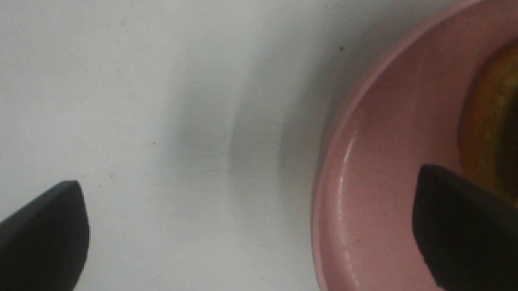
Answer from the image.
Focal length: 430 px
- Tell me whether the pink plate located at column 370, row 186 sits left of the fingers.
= no
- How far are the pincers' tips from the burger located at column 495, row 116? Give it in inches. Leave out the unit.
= 5.2
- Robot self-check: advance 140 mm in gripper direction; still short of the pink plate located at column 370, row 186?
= no
